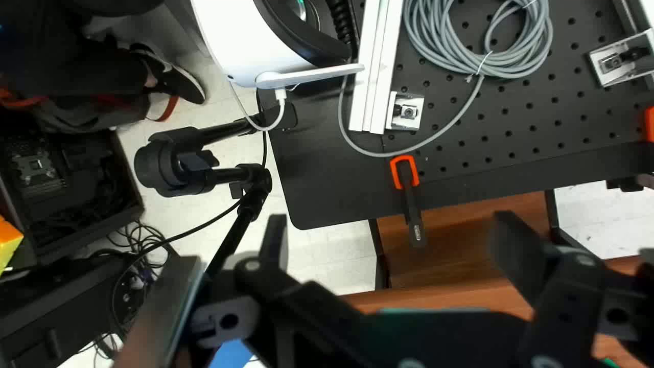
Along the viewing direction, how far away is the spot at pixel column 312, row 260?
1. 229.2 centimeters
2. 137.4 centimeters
2
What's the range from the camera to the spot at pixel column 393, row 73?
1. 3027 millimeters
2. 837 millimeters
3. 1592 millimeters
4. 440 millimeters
4
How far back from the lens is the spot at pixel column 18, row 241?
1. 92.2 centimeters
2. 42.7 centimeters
1
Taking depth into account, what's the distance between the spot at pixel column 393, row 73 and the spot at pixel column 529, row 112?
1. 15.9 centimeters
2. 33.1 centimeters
1
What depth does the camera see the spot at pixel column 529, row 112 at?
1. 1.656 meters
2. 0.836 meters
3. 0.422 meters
3
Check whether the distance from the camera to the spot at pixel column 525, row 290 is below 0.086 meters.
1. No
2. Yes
1
